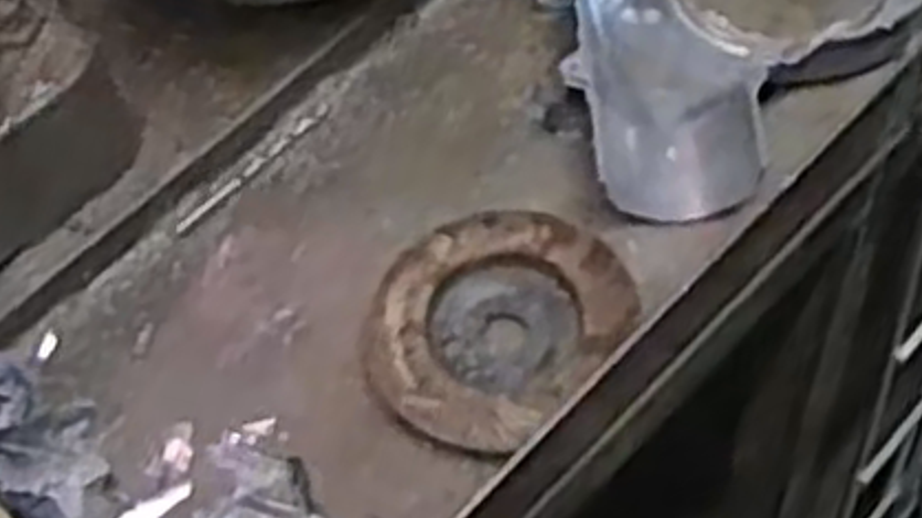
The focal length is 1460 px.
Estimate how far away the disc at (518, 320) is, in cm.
51.6
